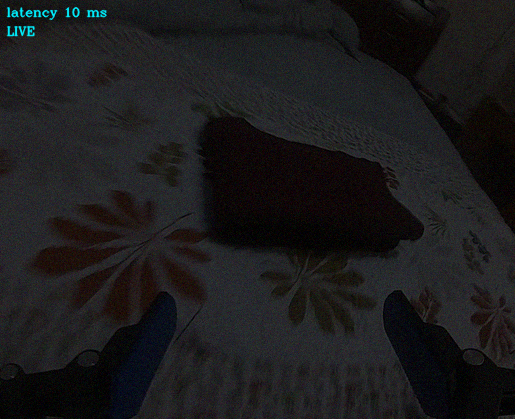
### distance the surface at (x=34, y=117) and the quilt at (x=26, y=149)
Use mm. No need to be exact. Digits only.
67

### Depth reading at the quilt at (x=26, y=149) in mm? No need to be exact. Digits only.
273

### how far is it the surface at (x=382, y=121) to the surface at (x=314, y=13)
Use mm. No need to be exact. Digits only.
686

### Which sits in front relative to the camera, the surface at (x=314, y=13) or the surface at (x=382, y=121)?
surface at (x=382, y=121)

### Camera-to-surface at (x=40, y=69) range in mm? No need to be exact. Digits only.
379

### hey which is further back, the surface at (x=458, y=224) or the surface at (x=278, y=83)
surface at (x=278, y=83)

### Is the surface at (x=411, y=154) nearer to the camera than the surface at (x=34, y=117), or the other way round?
surface at (x=34, y=117)

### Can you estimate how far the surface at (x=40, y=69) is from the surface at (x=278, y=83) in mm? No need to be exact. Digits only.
580

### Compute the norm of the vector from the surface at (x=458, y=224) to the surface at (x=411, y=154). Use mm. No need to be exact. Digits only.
258

